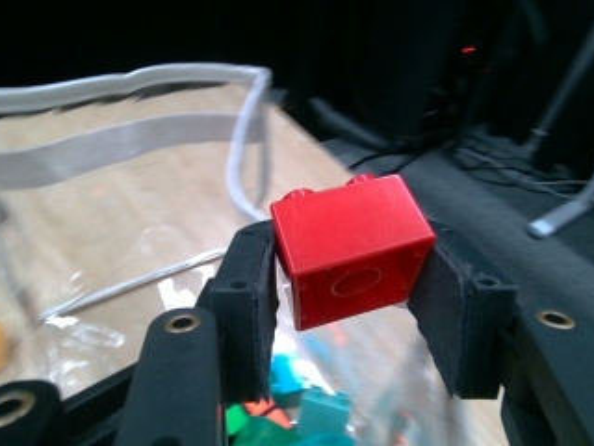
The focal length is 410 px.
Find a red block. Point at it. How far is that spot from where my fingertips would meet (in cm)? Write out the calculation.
Where the fingertips would meet: at (343, 246), depth ≈ 11.2 cm
Red block: at (353, 231), depth ≈ 8.7 cm
Forward = object depth − fingertip depth = 8.7 − 11.2 = -2.5 cm
Right of the fingertips ≈ 0.0 cm
Down from the fingertips ≈ -0.5 cm
Distance = √(forward² + right² + down²) = √((-2.5)² + 0.0² + (-0.5)²) = 2.5 cm
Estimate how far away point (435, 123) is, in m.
1.745
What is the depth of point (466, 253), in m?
0.082
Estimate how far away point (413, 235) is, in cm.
8.6
